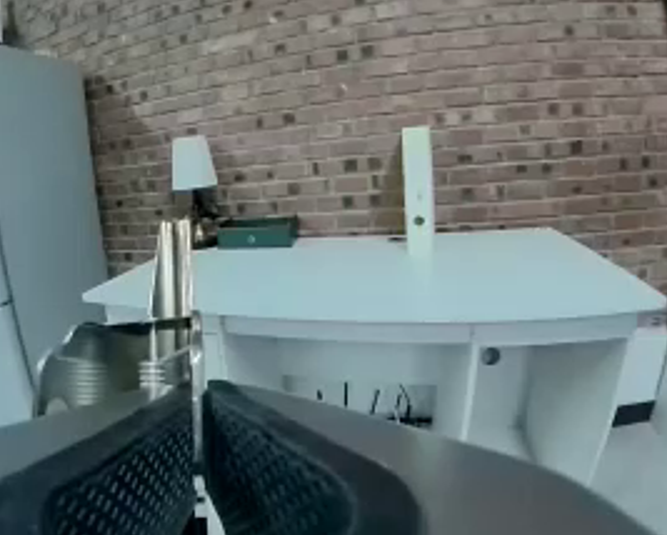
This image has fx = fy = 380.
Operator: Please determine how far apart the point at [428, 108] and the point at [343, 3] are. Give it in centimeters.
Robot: 43.2cm.
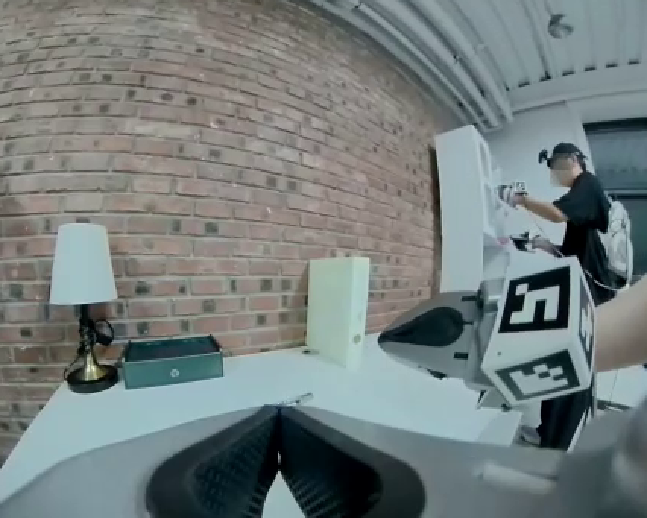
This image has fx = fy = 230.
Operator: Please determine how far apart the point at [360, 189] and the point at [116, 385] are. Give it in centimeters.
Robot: 113.0cm.
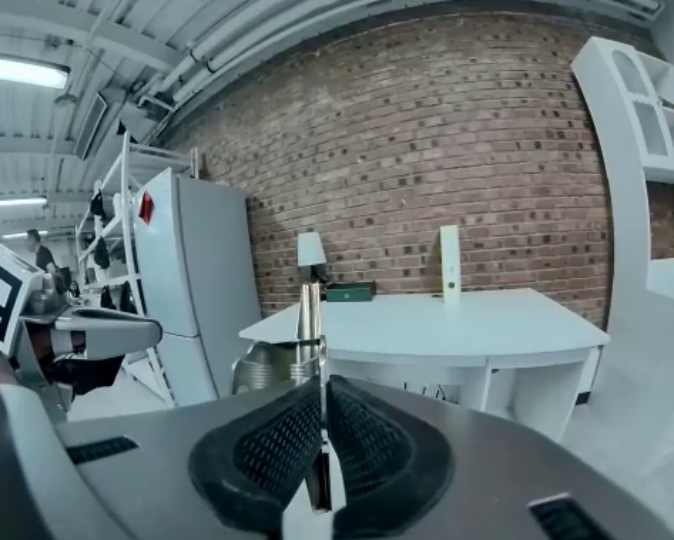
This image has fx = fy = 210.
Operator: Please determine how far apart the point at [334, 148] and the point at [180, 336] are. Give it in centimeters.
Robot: 136.7cm.
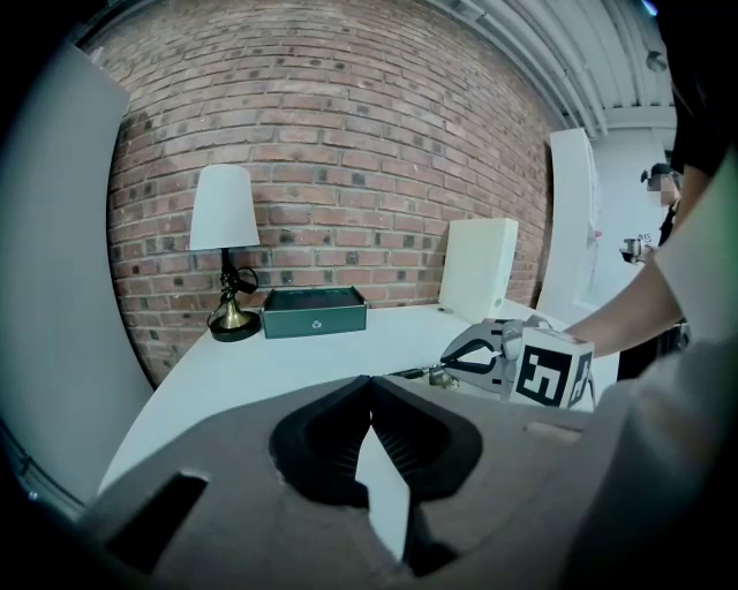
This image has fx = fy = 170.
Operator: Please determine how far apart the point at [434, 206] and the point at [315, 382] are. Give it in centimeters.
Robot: 62.8cm.
